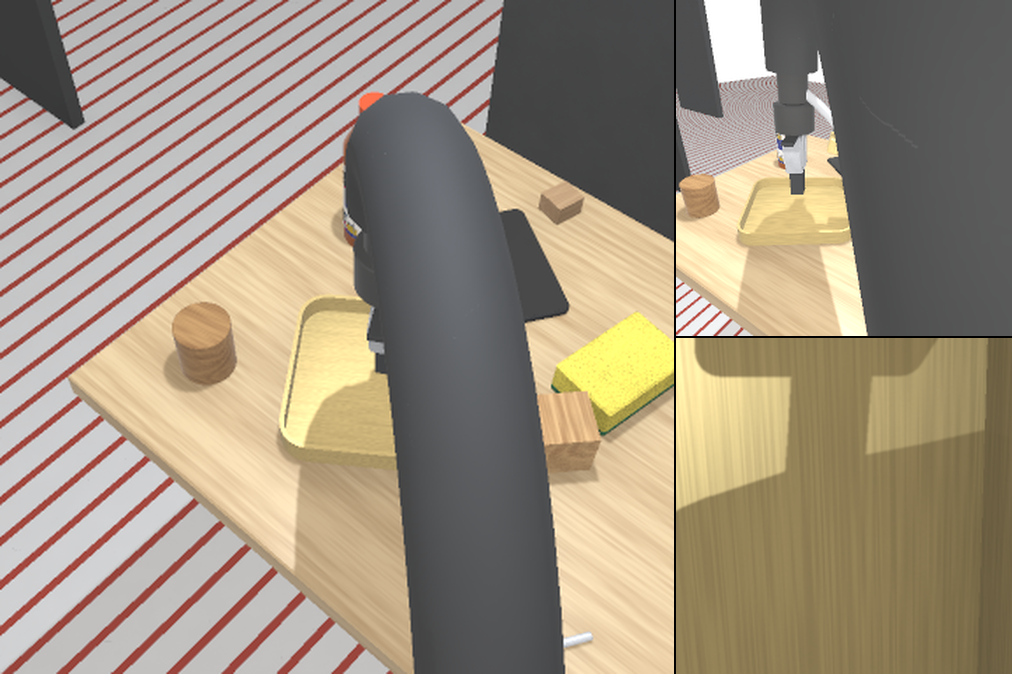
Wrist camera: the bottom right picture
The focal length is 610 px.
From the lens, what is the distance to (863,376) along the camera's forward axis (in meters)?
0.132

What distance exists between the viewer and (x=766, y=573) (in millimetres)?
139

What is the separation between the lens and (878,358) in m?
0.131

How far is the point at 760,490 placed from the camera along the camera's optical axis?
13.3 cm

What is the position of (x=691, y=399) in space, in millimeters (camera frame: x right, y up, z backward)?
(-32, 22, -124)

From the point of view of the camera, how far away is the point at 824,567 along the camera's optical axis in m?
0.142

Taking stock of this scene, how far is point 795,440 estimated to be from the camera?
0.434 feet

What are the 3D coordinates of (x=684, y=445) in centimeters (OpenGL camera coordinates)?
(-3.4, 1.3, -12.7)

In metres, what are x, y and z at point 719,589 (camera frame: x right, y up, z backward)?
(-0.028, -0.019, -0.138)

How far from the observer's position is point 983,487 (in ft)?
0.475

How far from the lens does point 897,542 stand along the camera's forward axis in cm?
14.4

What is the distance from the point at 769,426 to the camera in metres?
0.130
